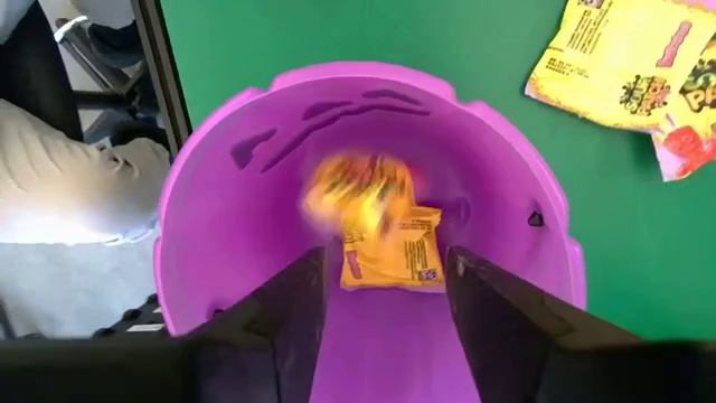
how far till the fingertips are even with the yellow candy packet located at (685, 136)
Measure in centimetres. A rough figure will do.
11 cm

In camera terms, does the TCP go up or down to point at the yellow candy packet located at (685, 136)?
up

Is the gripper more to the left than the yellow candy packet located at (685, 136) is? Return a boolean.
true

